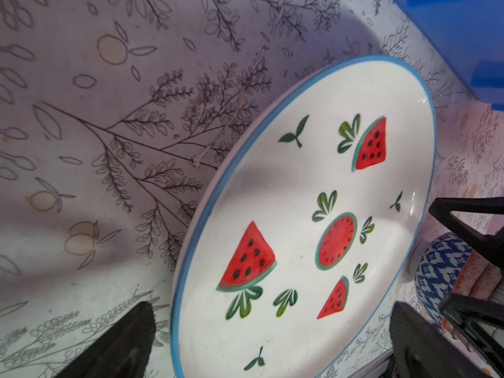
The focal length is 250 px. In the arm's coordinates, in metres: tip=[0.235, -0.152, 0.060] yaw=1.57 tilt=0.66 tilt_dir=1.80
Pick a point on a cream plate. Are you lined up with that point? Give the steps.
Cream plate: pixel (302, 229)
Where the gripper would land, going straight down: (231, 271)
Offset right in the picture ≈ 0.046 m
Offset up in the picture ≈ 0.003 m
Picture right, in the arm's axes = (cos(yaw), sin(yaw)) = (cos(1.57), sin(1.57)) = (0.001, 1.000)
Picture up, in the arm's axes = (-sin(yaw), cos(yaw)) = (-1.000, 0.001)
Move = offset right · picture right + offset up · picture up = 0.046 · (0.001, 1.000) + 0.003 · (-1.000, 0.001) = (-0.003, 0.046) m
New position = tip + move = (0.235, -0.152) + (-0.003, 0.046) = (0.232, -0.106) m
Length of the move = √((-0.003)² + 0.046²) = 0.046 m
Lined up (within 0.02 m)? 0.046 ≥ 0.02, so no
